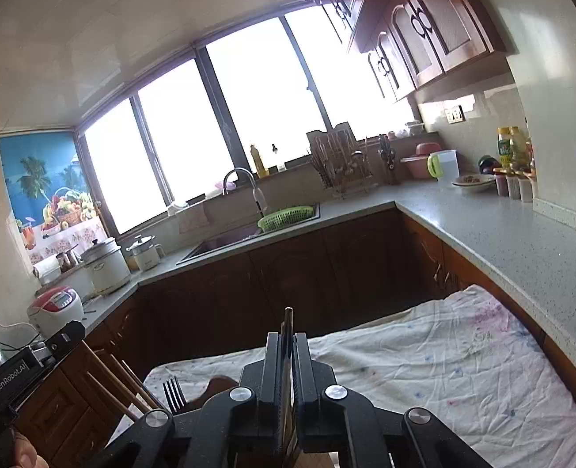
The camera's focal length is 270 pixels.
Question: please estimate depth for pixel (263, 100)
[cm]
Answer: 176.0

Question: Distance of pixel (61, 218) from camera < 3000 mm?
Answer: Yes

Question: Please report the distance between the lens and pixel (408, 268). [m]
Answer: 1.161

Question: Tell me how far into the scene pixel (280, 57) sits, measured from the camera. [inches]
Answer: 65.2

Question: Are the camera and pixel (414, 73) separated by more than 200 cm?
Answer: No

